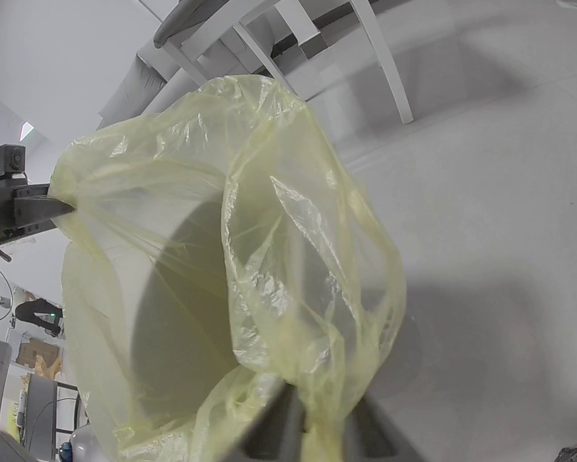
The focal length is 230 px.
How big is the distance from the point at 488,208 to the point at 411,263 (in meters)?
0.143

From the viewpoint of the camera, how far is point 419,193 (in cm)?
34.7

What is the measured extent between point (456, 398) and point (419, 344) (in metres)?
0.083

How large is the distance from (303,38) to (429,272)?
4.445 feet

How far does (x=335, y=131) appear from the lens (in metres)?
0.584

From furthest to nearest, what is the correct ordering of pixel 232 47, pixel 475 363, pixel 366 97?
pixel 232 47 → pixel 366 97 → pixel 475 363

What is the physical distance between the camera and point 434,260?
28.4 cm

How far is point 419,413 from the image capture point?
0.200 m

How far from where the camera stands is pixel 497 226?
0.241 metres

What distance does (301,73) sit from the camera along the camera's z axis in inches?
41.19

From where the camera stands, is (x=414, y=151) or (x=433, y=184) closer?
(x=433, y=184)

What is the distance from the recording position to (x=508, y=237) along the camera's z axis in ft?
0.737

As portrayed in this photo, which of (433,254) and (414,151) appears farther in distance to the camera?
(414,151)

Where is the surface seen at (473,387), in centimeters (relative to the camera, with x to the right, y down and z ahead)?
(21.1, 18.0, 17.8)

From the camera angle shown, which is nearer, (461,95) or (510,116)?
(510,116)

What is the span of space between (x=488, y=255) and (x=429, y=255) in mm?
83

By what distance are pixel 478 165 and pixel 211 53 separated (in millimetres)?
1319

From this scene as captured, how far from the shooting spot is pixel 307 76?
96.5cm

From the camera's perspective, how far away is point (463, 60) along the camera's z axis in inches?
16.87

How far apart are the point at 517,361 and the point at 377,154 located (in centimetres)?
42.9

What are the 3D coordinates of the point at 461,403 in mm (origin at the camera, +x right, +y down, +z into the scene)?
(197, 199, 177)

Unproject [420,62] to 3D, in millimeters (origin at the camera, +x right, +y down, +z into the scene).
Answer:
(370, -507, 527)

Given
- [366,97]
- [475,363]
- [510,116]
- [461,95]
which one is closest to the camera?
[475,363]
